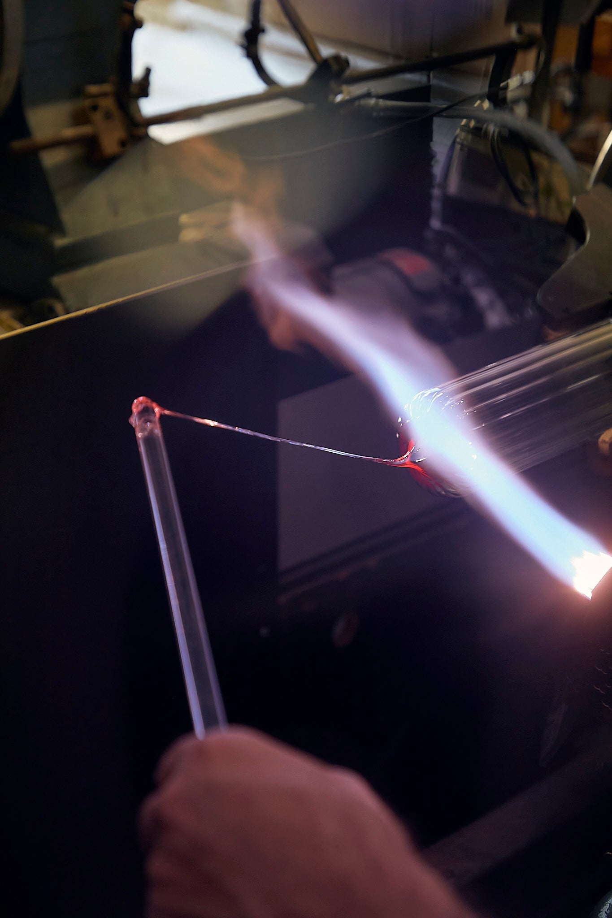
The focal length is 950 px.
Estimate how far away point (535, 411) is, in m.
0.475
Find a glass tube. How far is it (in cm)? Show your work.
Pixel: (179, 575)
Edge pixels: (141, 398), (209, 729)
Apparent span = √((209 − 141)² + (729 − 398)²) = 338 px
Physical span ≈ 14.0 cm
Depth = focal length × physical span / apparent span = 950 × 14.0 / 338 = 39.3 cm
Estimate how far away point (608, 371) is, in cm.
48.2
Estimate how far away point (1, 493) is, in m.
0.537
